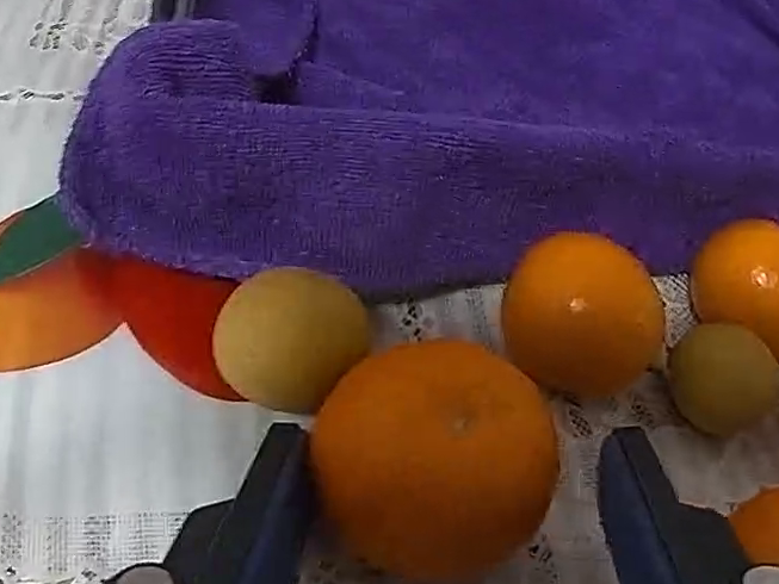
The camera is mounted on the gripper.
will need to grip the big orange at pixel [432, 443], how wide is it
Use cm.
3.6

Which is further off, the big orange at pixel [432, 443] or the purple towel?
purple towel

